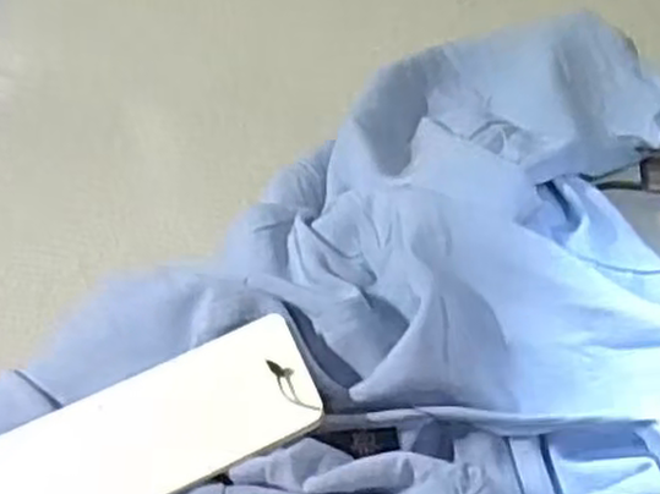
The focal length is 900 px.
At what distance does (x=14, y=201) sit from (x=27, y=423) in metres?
0.179

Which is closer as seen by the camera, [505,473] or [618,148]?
[505,473]

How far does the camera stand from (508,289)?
13.98 inches

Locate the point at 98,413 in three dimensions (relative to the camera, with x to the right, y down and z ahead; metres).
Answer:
(-0.084, 0.061, 0.327)

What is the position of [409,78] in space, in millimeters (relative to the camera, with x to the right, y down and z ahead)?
(44, -93, 497)

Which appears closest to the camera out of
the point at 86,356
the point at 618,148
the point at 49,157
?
the point at 86,356

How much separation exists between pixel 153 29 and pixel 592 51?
27.0 cm

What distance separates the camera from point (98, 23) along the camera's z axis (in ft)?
1.871

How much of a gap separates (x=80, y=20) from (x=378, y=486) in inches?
15.38

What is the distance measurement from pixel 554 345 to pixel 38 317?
0.234m

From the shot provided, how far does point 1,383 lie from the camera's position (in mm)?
343

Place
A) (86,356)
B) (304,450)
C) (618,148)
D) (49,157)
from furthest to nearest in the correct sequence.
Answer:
(49,157), (618,148), (86,356), (304,450)

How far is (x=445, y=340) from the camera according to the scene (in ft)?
1.109

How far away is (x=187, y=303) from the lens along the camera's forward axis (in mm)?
352

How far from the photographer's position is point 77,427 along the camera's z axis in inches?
12.81

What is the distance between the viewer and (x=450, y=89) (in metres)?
0.510

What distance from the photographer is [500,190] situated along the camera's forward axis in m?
0.360

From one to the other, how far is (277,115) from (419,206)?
178 mm

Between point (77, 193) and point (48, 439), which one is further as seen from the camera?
point (77, 193)

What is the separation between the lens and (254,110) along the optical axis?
519mm

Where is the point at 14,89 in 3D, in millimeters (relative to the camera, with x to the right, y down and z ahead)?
(-189, -94, 530)

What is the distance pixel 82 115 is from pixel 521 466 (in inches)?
12.53

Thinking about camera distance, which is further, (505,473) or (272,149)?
(272,149)
